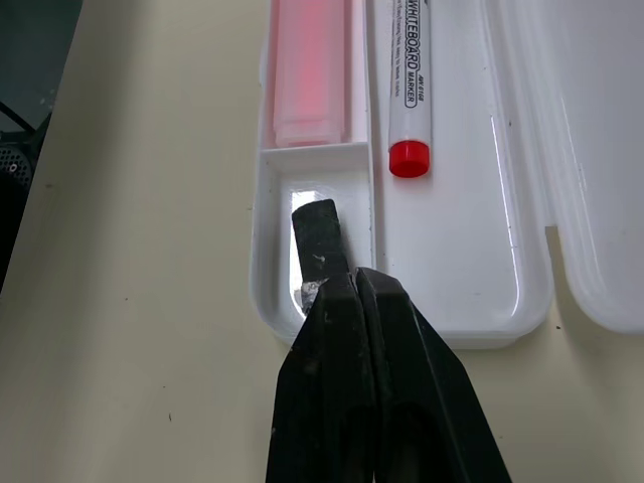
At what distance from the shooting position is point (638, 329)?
0.367 ft

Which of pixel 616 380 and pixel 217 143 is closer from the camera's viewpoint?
pixel 616 380

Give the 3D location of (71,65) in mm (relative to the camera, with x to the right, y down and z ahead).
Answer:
(-132, -94, 210)

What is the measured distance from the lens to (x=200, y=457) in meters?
0.139

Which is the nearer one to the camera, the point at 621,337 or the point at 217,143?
the point at 621,337

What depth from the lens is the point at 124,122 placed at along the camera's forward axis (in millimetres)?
193

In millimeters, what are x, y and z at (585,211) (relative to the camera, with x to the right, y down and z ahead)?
(85, -9, 124)

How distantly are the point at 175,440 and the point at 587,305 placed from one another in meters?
0.145

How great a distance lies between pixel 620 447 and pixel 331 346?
117 mm

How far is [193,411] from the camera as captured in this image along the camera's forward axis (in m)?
0.145

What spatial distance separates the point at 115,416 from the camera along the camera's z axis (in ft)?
0.488

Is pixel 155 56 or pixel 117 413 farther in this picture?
pixel 155 56

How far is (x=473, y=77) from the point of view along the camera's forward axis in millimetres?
159

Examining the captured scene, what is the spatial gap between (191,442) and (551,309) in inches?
5.33

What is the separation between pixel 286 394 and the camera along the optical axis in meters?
0.064

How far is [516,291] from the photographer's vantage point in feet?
0.438

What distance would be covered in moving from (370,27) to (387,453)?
0.166 meters

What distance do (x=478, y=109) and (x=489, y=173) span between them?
0.027m

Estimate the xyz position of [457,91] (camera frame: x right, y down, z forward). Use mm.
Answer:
(57, -60, 159)

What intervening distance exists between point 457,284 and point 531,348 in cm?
3.2

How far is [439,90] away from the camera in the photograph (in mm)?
160
